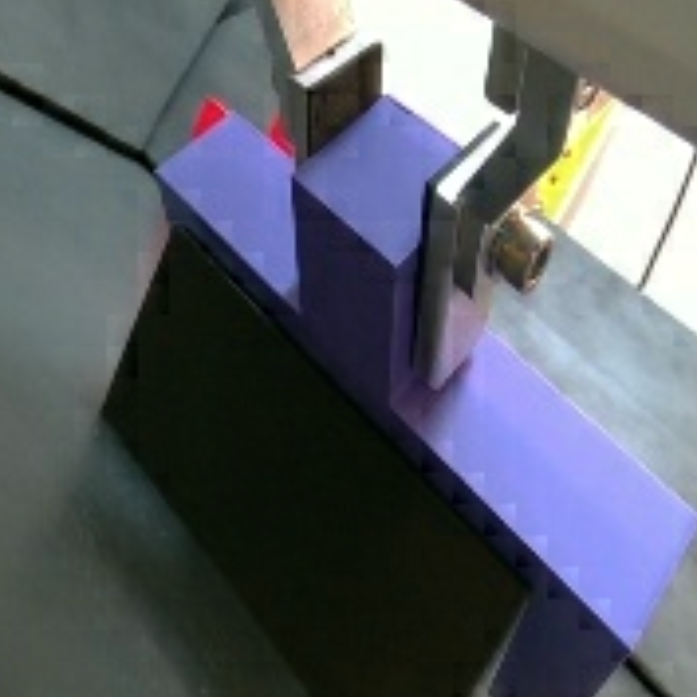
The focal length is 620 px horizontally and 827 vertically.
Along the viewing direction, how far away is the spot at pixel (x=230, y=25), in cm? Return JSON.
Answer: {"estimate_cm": 61.1}
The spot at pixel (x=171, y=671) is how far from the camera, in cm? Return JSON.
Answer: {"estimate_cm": 12.3}
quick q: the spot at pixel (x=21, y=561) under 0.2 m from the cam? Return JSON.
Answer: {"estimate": true}
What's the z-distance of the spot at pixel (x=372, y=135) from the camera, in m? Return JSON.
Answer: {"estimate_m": 0.137}
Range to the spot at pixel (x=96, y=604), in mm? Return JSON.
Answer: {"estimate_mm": 124}
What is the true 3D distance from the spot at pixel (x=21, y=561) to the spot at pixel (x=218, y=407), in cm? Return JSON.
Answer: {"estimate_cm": 5.7}
